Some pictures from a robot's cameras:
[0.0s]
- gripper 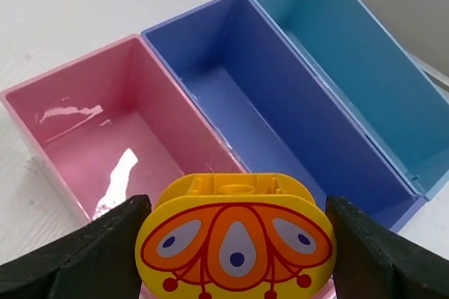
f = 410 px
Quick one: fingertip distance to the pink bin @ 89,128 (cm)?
14.5 centimetres
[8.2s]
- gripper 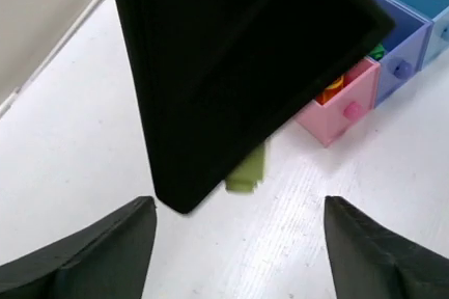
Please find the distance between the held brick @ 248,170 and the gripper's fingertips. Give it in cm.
2.9 centimetres
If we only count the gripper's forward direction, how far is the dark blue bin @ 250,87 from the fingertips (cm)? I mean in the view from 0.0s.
14.2 centimetres
